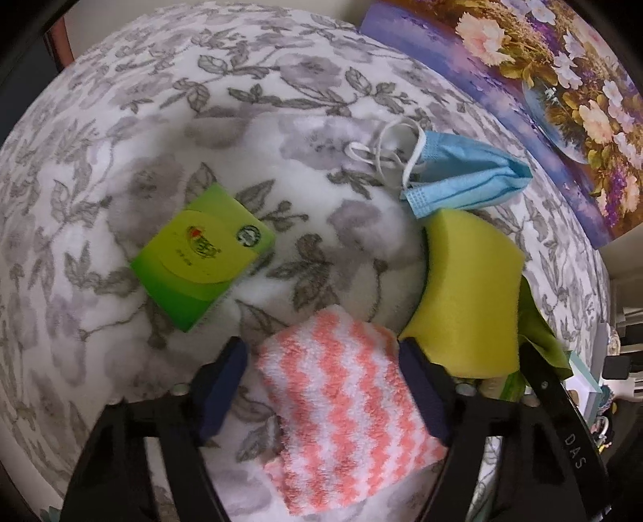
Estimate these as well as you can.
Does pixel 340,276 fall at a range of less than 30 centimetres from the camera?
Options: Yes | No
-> Yes
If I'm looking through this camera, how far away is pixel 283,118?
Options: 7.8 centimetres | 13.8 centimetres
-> 13.8 centimetres
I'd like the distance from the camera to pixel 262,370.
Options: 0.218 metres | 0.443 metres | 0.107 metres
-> 0.107 metres
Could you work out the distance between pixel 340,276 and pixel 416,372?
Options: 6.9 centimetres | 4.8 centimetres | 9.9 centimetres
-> 6.9 centimetres
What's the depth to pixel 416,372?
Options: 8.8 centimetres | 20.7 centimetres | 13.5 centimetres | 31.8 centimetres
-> 8.8 centimetres
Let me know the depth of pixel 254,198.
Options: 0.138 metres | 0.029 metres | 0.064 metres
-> 0.138 metres
